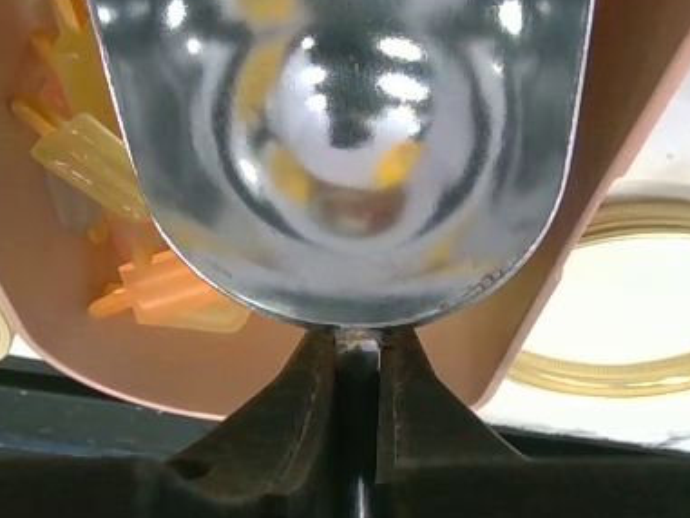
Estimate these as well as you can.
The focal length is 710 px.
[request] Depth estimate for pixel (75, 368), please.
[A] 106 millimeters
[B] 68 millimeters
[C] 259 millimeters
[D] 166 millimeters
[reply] D
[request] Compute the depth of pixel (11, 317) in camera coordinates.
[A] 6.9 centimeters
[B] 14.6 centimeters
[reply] B
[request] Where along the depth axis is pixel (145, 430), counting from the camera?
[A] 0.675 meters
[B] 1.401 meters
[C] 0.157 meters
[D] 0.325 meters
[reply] D
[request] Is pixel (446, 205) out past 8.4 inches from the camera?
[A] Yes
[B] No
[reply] B
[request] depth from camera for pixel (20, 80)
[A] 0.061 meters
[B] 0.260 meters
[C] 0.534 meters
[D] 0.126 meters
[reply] D
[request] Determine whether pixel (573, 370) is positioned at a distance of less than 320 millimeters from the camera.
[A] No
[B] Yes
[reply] B
